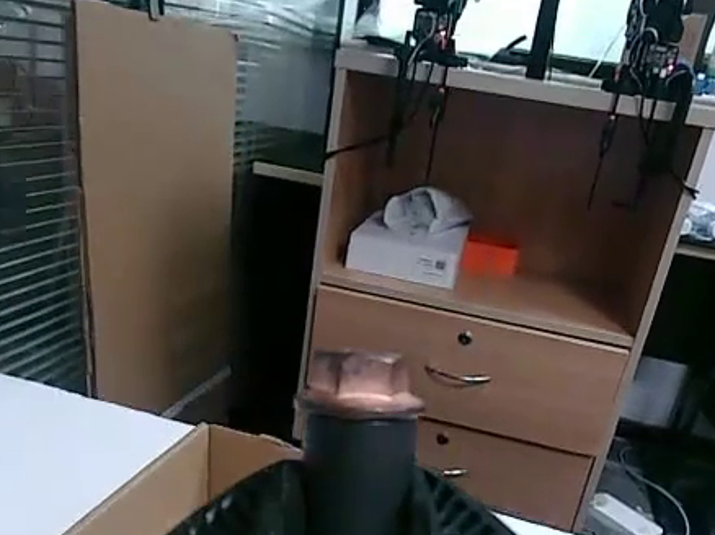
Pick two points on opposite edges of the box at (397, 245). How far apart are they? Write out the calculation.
Actual size ≈ 19.2 cm
Edge pixels: (352, 236), (459, 258)
Size in pixels = sqrt((459 - 352)^2 + (258 - 236)^2) = 109 px
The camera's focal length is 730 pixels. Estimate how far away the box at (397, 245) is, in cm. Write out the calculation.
Distance from the camera = focal length * actual size / size in pixels = 730 * 19.2 / 109 = 128.6 cm
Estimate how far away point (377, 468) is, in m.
0.124
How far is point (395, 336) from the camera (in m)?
1.235
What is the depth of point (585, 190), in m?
1.356
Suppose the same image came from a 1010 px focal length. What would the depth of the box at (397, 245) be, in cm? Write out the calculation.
Distance from the camera = focal length * actual size / size in pixels = 1010 * 19.2 / 109 = 177.9 cm
